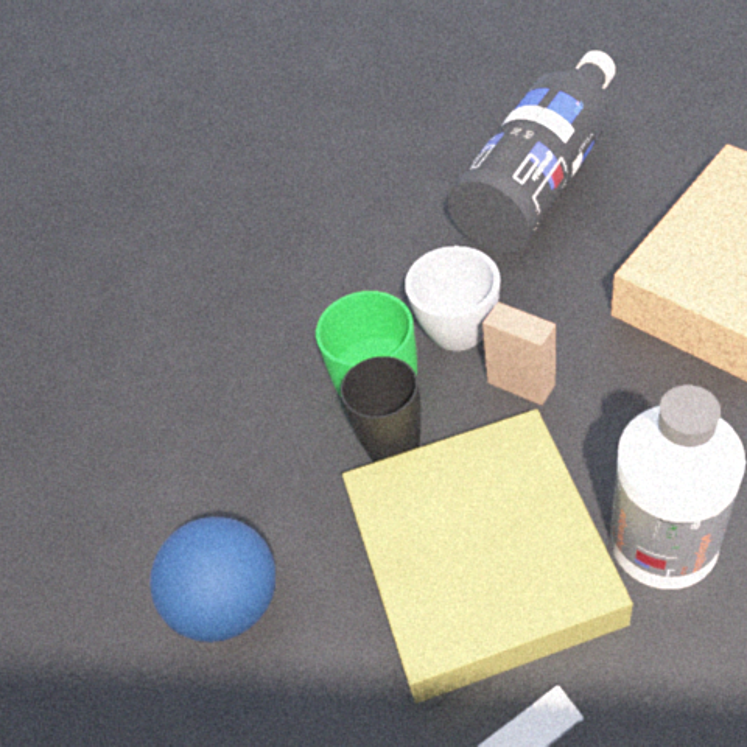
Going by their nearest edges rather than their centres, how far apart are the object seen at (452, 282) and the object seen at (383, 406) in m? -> 0.053
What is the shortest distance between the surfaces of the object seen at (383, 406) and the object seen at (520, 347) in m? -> 0.057
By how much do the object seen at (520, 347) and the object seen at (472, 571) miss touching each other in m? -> 0.025
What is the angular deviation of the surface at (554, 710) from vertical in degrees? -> 90
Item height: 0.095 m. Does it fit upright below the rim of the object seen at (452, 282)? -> no
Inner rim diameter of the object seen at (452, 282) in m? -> 0.058
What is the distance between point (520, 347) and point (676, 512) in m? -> 0.167
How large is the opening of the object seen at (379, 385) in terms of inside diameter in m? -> 0.046
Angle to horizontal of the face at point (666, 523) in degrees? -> 90
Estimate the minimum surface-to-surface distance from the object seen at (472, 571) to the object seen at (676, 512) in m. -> 0.011
